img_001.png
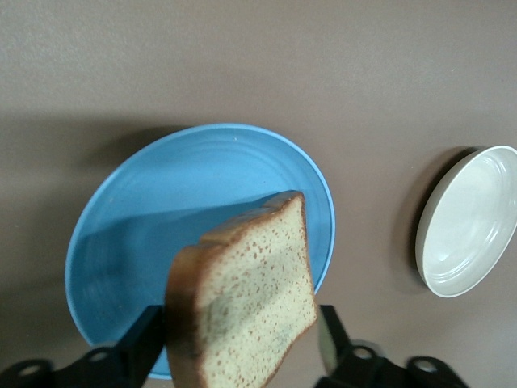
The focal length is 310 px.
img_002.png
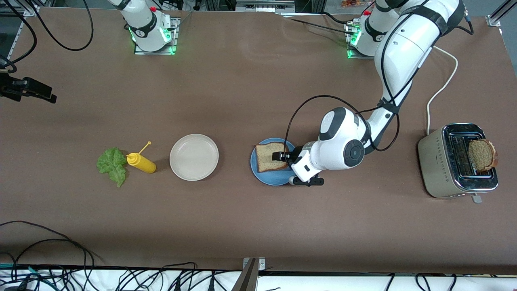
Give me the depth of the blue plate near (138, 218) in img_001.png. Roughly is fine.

Roughly 206mm.

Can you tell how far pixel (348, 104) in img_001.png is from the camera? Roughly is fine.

About 269mm from the camera.

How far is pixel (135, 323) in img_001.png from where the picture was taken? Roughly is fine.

The camera is 133mm from pixel (135, 323) in img_001.png.

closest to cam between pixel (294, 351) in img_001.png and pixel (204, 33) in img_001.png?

I'd say pixel (204, 33) in img_001.png.

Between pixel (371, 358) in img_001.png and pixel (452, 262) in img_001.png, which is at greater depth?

That would be pixel (452, 262) in img_001.png.

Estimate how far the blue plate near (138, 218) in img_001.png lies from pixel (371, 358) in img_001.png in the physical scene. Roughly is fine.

160mm or so.

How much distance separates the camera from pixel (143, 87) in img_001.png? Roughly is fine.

The camera is 192mm from pixel (143, 87) in img_001.png.

